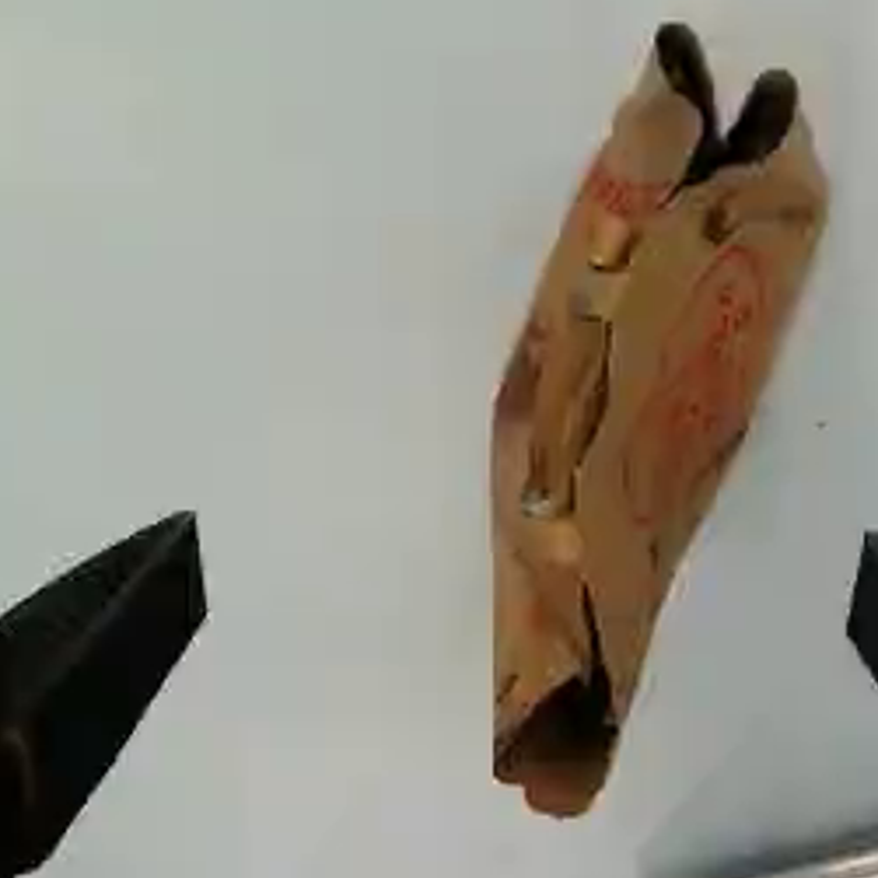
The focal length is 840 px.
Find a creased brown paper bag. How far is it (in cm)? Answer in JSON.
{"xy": [676, 267], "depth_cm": 41.5}
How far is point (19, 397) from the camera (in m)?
0.810
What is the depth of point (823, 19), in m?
0.652
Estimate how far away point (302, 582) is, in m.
0.789
